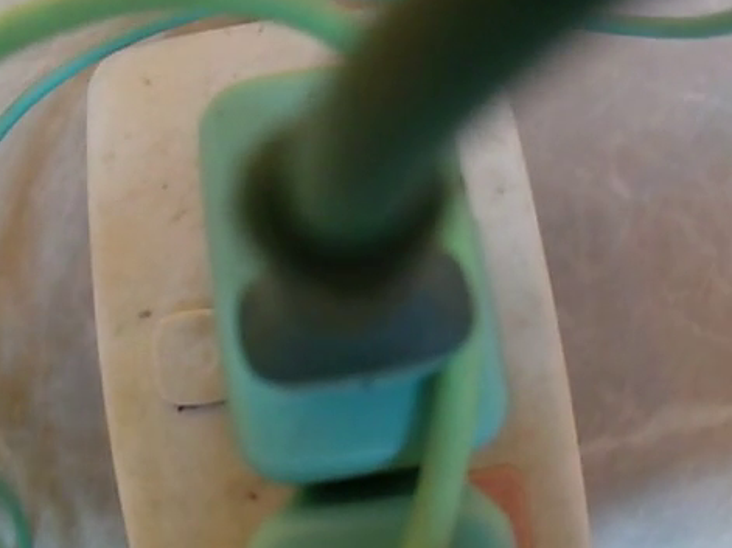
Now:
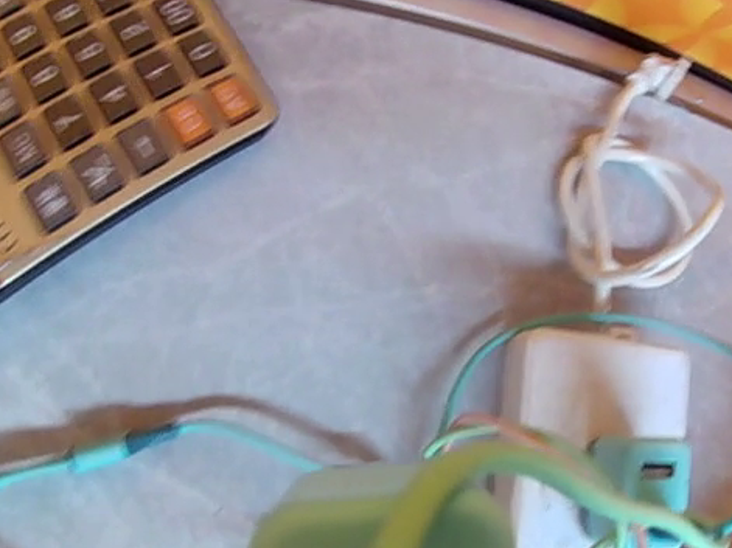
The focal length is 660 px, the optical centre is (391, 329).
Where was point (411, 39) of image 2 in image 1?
out of view
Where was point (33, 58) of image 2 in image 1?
out of view
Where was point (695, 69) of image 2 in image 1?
out of view
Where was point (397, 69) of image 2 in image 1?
out of view
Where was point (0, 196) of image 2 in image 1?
out of view
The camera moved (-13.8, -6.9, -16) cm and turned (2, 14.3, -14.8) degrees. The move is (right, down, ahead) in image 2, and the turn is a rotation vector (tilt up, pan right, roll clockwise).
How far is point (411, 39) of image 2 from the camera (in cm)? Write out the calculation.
Same point in image 1: out of view, so can't triangulate
Estimated depth ~ 27.1 cm
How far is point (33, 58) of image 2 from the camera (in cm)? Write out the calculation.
Same point in image 1: out of view, so can't triangulate
Estimated depth ~ 19.2 cm
